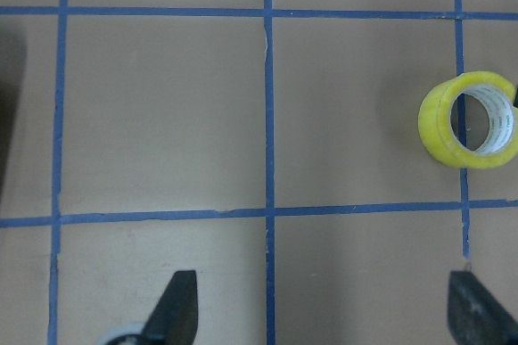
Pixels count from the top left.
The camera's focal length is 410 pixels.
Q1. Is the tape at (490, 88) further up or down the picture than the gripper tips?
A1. The tape at (490, 88) is further up in the picture.

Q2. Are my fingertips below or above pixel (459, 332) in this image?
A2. The fingertips appear above pixel (459, 332) in the image.

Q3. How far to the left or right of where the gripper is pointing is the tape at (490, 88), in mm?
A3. Should be 221 mm right.

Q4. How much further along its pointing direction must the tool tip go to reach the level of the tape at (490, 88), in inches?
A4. That'd be 13.1 in.

